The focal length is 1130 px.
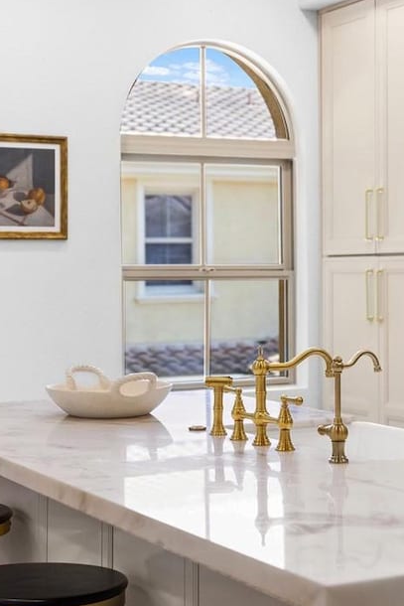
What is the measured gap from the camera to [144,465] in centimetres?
238

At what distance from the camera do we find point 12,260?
15.3 ft

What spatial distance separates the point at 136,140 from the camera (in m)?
5.04

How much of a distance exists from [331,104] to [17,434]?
287 centimetres

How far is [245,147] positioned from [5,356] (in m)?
1.53

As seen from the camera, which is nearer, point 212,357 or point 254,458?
point 254,458

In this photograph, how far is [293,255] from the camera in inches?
214

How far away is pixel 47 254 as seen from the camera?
474cm

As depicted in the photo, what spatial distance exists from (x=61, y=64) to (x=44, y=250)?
0.79 m

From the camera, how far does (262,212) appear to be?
5.41 meters

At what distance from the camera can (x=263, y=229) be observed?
5.43m

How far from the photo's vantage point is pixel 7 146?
4654 millimetres

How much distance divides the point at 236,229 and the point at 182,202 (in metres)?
0.30

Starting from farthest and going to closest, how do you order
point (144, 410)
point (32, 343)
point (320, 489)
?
point (32, 343) → point (144, 410) → point (320, 489)

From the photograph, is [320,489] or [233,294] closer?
[320,489]

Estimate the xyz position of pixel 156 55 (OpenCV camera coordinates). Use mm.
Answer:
(-200, -1081, 4987)

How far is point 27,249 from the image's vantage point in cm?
470

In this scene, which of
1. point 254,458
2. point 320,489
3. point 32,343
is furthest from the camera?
point 32,343

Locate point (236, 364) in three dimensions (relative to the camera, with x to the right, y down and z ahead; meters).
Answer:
(0.17, 0.29, 5.37)

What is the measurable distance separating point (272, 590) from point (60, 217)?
3.41m

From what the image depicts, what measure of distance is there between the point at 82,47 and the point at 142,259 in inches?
38.5

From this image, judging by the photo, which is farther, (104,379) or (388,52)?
(388,52)

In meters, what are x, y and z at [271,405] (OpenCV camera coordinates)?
(0.21, 0.31, 3.41)
